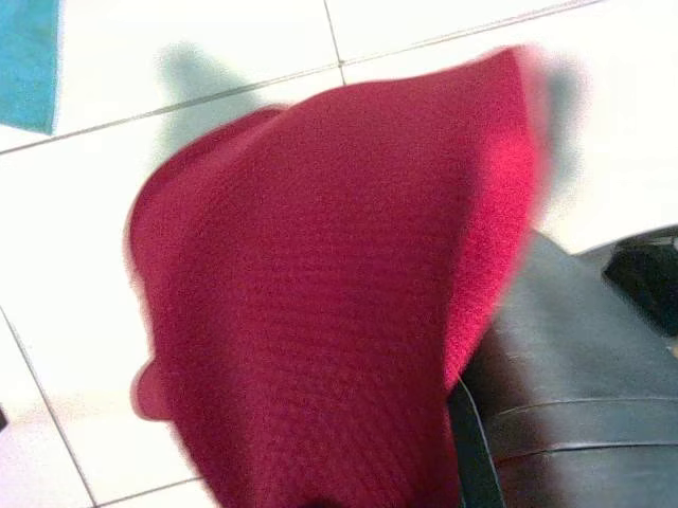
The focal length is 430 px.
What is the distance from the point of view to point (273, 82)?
1.822 ft

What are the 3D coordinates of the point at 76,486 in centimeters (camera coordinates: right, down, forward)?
(-38.5, 34.3, 62.8)

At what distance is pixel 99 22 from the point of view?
51.5 centimetres

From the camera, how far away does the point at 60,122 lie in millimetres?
531

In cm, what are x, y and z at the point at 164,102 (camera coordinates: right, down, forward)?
(-22.2, -19.1, 54.3)

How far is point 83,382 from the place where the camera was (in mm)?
595

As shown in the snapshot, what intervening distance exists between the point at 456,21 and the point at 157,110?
0.413m

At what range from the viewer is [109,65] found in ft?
1.728

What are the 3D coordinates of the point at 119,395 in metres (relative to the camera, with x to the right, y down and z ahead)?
(-0.312, 0.202, 0.605)

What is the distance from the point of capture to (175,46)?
1.749 ft

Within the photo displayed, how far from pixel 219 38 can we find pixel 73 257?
1.114ft

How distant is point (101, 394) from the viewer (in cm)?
60.2

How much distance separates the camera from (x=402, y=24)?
57.4 centimetres

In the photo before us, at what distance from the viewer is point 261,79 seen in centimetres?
55.3

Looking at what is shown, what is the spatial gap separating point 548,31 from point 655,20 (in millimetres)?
148

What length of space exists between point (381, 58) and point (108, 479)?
715 mm

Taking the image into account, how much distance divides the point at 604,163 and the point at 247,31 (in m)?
0.542

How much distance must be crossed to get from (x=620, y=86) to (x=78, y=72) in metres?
0.724
